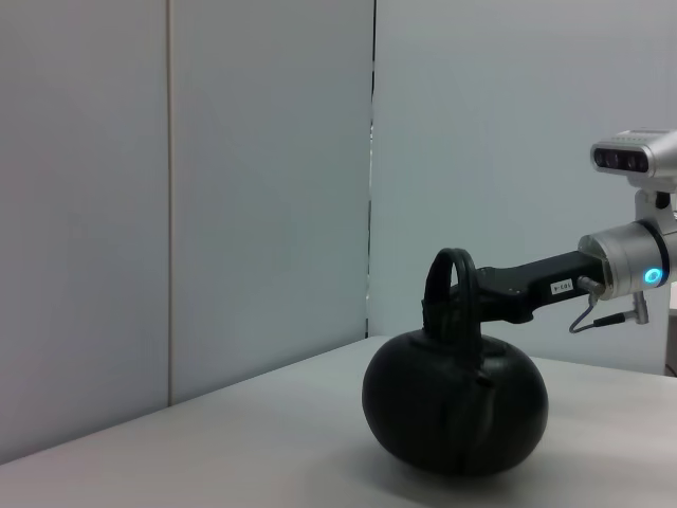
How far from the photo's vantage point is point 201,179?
65.6 centimetres

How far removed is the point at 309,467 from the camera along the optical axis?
492 mm

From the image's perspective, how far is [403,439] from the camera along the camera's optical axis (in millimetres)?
438

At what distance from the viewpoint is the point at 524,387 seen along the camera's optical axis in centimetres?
43.2

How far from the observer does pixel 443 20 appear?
0.901 meters

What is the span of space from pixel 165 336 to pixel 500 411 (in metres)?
0.343

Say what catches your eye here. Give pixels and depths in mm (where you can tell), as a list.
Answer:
- handle (449, 265)
- teapot (456, 402): 420 mm

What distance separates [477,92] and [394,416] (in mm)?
576

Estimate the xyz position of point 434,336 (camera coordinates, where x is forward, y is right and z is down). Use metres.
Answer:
(0.456, 0.073, 0.056)

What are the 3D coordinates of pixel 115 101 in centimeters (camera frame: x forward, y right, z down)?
(56.1, -18.6, -13.5)

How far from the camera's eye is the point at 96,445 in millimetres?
535

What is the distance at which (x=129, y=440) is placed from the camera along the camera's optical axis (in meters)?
0.544

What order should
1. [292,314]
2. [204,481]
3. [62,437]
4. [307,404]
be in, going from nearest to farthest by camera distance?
[204,481] < [62,437] < [307,404] < [292,314]

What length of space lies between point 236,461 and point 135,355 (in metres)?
0.159

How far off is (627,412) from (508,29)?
508mm

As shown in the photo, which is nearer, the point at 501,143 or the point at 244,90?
the point at 244,90

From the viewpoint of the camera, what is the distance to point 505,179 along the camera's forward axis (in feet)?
2.866

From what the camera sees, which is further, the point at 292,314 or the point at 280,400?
the point at 292,314
